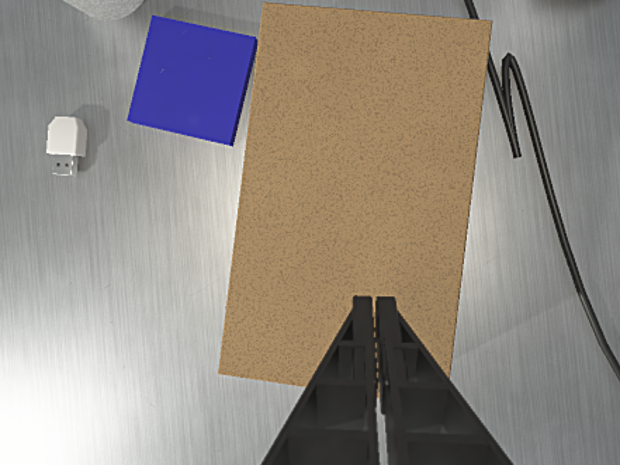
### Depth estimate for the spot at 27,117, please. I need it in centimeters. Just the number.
25.2

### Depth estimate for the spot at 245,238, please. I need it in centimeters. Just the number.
18.7

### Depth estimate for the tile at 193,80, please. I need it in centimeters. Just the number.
23.0

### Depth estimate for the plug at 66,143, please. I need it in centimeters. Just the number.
23.9

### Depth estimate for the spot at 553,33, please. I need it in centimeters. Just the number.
20.5

